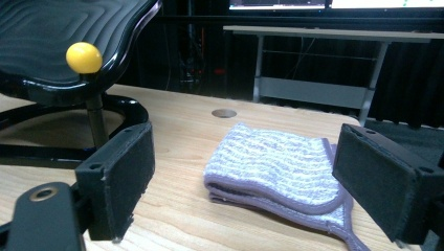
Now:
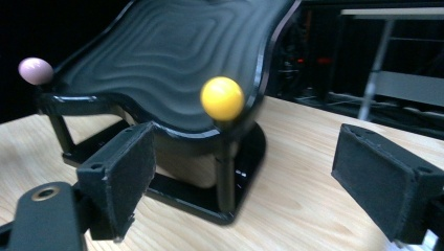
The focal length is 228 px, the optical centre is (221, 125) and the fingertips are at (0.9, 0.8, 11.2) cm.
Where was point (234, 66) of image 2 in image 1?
[101, 45]
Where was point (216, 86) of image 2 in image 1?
[77, 47]
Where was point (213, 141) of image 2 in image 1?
[81, 91]
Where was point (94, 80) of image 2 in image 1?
out of view
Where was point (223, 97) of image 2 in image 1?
[83, 54]
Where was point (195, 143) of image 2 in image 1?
[65, 94]
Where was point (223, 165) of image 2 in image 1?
[96, 114]
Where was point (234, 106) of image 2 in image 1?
[93, 62]
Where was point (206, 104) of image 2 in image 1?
[70, 59]
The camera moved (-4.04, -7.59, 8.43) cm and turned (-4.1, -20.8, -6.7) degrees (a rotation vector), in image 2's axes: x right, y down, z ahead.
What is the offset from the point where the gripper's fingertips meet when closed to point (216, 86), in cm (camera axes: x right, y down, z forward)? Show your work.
Match in image 1: (77, 47)
Lens distortion: small
Corrected for the turn = (77, 47) rotated by (4.1, 20.8, 6.7) degrees = (182, 30)
Disparity in y = 30 - 86 = -56 px
Pixels from centre = 30 - 125 = -95 px
Depth = (focal length * move down - pixels from centre * move ahead) / disparity = (228 * (-7.59) - (-95) * 8.43) / (-56) = (-1730.52 - (-800.85)) / (-56) = -929.67 / (-56) = 16.6 cm
Right of the camera = (x - centre x) * depth / focal length = (216 - 221) * 16.6 / 228 = -0.4 cm
Down from the camera = (y - centre y) * depth / focal length = (86 - 125) * 16.6 / 228 = -2.8 cm
From the fingertips = (right, down, depth) - fingertips = (-0.4, -2.8, 16.6) - (0.9, 0.8, 11.2) = (-1.3, -3.6, 5.4) cm
Between the fingers? no
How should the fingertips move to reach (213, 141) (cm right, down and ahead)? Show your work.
Match in image 1: (81, 91)
Lens distortion: small
Corrected for the turn = (81, 91) rotated by (4.1, 20.8, 6.7) degrees = (181, 70)
Disparity in y = 70 - 141 = -71 px
Pixels from centre = 70 - 125 = -55 px
Depth = (focal length * move down - pixels from centre * move ahead) / disparity = (228 * (-7.59) - (-55) * 8.43) / (-71) = (-1730.52 - (-463.65)) / (-71) = -1266.87 / (-71) = 17.8 cm
Right of the camera = (x - centre x) * depth / focal length = (213 - 221) * 17.8 / 228 = -0.6 cm
Down from the camera = (y - centre y) * depth / focal length = (141 - 125) * 17.8 / 228 = 1.2 cm
From the fingertips = (right, down, depth) - fingertips = (-0.6, 1.2, 17.8) - (0.9, 0.8, 11.2) = (-1.5, 0.4, 6.6) cm
Between the fingers? no
